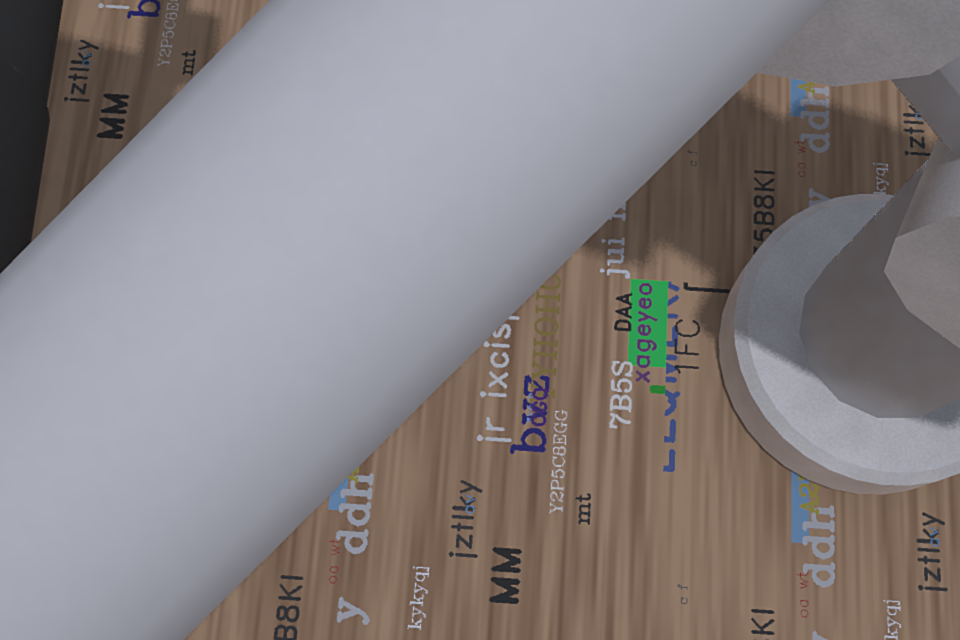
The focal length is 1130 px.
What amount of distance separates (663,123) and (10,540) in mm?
113

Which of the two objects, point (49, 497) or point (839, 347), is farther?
point (839, 347)

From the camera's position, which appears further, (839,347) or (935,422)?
(935,422)

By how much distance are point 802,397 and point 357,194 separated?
0.279 metres

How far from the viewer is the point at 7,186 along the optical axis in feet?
0.735

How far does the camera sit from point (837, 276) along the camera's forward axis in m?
0.368

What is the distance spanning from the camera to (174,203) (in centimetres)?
16.0

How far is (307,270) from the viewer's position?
6.23 inches

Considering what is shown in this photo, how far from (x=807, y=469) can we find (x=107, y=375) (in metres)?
0.309

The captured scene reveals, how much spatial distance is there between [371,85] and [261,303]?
0.112ft

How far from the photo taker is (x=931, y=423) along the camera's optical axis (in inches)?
15.62

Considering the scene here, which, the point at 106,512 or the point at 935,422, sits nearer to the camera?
the point at 106,512

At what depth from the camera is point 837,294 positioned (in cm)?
36.3

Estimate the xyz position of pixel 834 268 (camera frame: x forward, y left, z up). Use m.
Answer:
(0.374, -0.117, 0.017)

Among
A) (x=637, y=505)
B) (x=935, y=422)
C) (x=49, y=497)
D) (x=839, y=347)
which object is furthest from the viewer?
(x=637, y=505)

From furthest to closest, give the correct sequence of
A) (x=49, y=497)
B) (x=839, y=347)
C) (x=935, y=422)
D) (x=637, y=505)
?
(x=637, y=505)
(x=935, y=422)
(x=839, y=347)
(x=49, y=497)

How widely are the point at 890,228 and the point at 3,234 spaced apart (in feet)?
0.759

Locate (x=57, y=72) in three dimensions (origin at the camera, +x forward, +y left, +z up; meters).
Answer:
(0.471, 0.176, 0.103)

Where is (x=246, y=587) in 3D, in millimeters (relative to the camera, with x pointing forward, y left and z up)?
(416, 86, -99)

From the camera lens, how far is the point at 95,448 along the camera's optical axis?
0.521 ft

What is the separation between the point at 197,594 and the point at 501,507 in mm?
254

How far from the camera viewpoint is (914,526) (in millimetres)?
422

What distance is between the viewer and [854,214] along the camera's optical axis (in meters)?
0.417
